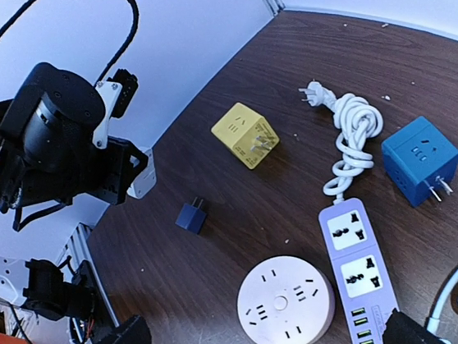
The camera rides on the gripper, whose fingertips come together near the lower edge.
Prompt: how far away is the white adapter at pixel x=286, y=298 from the camera in this shot
A rough figure will do.
Response: 0.26 metres

Prompt: How far does the white adapter at pixel x=286, y=298 sit to either side of the jaws? A rough figure will do.
Response: Right by 0.02 metres

